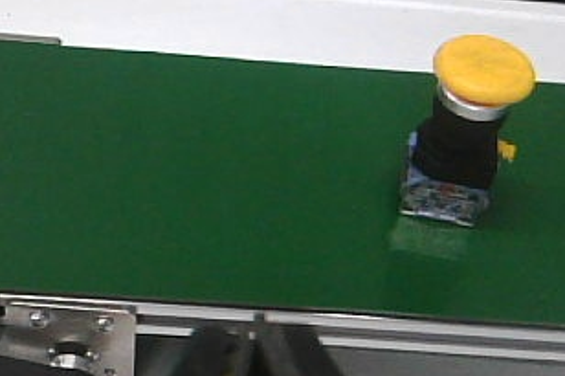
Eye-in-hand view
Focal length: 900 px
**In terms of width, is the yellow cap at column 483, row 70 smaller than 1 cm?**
No

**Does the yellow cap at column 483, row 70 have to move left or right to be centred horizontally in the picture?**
Left

